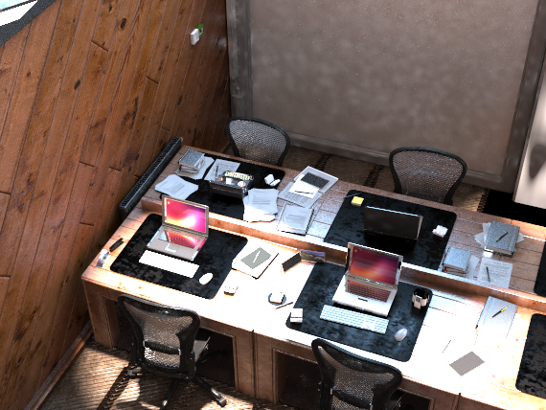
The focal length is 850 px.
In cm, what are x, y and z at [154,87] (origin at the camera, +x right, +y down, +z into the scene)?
(-95, -94, 679)

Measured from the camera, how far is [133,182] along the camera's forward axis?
6.83 m

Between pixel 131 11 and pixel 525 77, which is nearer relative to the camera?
pixel 131 11

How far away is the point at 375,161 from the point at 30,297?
3.82 m

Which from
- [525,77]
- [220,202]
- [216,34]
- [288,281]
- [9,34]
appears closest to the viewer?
[9,34]

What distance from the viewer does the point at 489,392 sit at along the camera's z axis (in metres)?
5.34

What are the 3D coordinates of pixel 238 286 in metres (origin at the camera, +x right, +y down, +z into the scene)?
(-0.25, 0.58, 6.02)

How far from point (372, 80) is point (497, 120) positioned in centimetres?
114

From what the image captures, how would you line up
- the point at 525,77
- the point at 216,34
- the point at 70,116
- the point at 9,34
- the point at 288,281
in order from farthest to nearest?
the point at 216,34 > the point at 525,77 > the point at 288,281 > the point at 70,116 > the point at 9,34

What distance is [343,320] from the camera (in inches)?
227

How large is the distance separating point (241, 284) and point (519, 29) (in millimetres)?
3082

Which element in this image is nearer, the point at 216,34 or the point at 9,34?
the point at 9,34

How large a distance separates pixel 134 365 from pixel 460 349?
2.20 m

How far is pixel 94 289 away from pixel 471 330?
8.70 feet

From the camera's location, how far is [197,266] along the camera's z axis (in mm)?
6147

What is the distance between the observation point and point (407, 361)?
18.1 feet

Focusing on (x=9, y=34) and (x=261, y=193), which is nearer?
(x=9, y=34)

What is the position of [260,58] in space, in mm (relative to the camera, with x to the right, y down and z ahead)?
(-127, -1384, 8101)

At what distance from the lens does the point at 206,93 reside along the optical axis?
781 cm

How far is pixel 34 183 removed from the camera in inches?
214

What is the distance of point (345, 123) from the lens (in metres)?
8.20

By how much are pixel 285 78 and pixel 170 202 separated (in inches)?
90.6

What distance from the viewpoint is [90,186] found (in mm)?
6170
